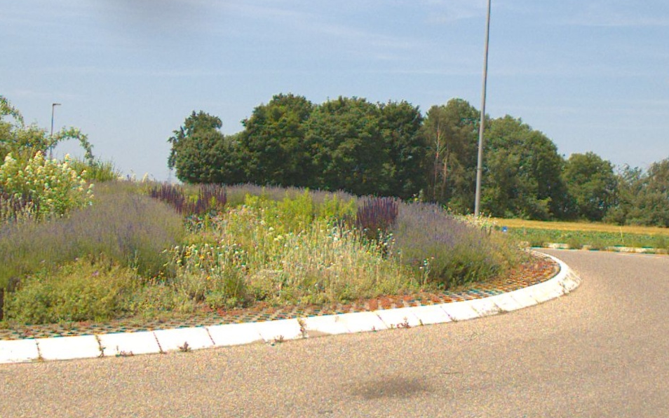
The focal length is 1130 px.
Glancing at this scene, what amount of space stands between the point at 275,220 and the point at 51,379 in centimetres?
786

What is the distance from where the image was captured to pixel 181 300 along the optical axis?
1144 cm

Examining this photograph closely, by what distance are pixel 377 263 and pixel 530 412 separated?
6.01 metres

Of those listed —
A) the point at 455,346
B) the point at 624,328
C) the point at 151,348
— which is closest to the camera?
the point at 151,348

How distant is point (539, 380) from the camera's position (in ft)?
29.3

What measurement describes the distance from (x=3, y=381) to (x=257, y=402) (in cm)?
205

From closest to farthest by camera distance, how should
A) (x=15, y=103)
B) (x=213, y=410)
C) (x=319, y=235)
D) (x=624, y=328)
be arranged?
(x=213, y=410), (x=624, y=328), (x=319, y=235), (x=15, y=103)

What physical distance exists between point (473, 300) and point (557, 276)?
335cm

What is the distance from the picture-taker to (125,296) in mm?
11017

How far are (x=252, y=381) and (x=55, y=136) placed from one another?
36.9 feet

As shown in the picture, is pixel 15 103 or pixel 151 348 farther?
pixel 15 103

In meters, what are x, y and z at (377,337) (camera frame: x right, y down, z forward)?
(0.41, 1.16, 10.71)

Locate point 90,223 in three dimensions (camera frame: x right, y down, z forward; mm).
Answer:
(-2718, 149, 12703)

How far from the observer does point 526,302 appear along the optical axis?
13.5 metres

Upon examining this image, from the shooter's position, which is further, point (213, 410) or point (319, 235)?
point (319, 235)

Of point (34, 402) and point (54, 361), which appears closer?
point (34, 402)

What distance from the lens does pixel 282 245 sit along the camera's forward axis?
14345 millimetres

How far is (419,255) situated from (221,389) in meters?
5.94

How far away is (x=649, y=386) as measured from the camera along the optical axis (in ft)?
28.5

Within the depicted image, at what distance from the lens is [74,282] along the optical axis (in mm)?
10795

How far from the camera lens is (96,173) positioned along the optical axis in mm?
18540

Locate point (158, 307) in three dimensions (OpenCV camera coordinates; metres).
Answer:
(-1.73, 0.93, 11.18)

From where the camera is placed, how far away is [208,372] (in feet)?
29.2
